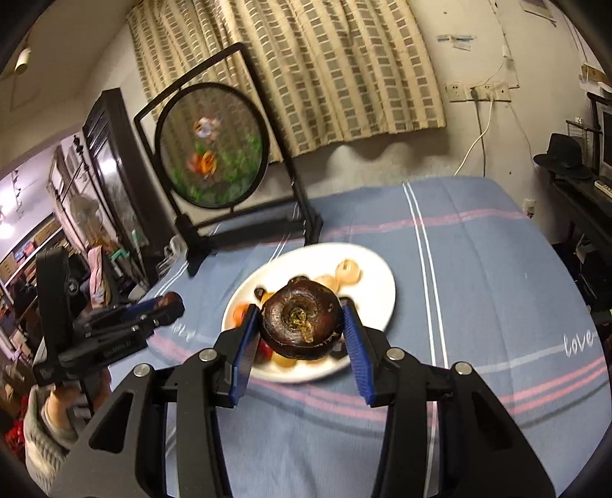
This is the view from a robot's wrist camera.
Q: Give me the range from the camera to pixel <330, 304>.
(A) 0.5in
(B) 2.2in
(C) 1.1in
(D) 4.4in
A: D
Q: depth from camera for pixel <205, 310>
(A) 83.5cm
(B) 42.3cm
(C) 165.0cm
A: B
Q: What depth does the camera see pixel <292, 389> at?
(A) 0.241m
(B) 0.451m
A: A
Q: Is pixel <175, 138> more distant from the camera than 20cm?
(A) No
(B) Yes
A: B
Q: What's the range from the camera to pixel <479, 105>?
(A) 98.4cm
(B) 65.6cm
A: B
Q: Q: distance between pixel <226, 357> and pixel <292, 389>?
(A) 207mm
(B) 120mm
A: A
